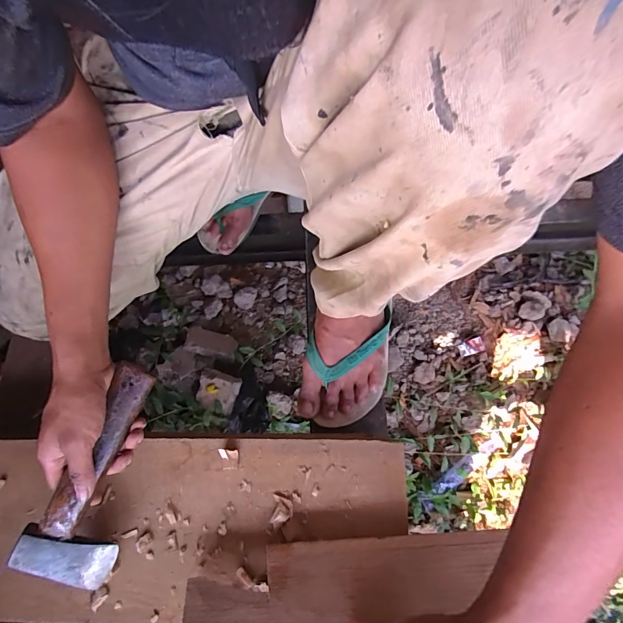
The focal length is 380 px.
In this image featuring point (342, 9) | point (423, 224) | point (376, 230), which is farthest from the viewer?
point (376, 230)

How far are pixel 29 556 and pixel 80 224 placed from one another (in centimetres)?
33.0

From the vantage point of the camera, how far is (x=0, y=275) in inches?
16.87

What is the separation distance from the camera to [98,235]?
0.369 m

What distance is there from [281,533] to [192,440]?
148 millimetres

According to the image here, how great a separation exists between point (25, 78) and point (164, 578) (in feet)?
1.548

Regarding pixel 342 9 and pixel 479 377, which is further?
pixel 479 377

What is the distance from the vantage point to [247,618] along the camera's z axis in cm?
32.6

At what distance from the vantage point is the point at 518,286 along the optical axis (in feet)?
5.100

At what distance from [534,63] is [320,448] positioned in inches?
15.33

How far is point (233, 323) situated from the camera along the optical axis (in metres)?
1.585

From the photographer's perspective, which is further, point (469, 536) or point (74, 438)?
point (469, 536)

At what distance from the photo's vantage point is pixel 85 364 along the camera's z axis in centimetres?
34.1

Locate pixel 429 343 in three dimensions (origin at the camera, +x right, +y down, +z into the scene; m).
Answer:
(0.447, 0.136, 1.514)

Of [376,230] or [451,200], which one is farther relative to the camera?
[376,230]

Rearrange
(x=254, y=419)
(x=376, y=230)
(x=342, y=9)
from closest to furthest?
(x=342, y=9), (x=376, y=230), (x=254, y=419)

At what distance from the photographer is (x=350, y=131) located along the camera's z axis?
0.574 ft

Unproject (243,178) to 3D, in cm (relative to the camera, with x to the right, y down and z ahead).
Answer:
(-7.7, -14.2, 43.0)

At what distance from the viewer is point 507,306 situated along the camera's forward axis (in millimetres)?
1540

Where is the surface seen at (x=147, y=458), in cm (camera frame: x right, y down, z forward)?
(-19.7, 17.6, 42.0)

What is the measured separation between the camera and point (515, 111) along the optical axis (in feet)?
0.427

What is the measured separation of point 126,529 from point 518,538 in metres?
0.384

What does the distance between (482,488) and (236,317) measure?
1159mm
